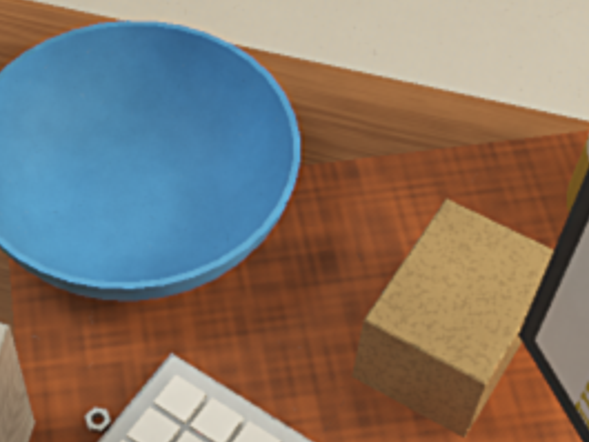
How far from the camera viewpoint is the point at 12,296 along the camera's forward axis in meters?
0.573

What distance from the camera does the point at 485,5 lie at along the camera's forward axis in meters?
1.844

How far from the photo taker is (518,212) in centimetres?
61.8

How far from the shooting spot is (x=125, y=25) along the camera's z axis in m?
0.609

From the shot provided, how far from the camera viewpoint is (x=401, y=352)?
522 millimetres
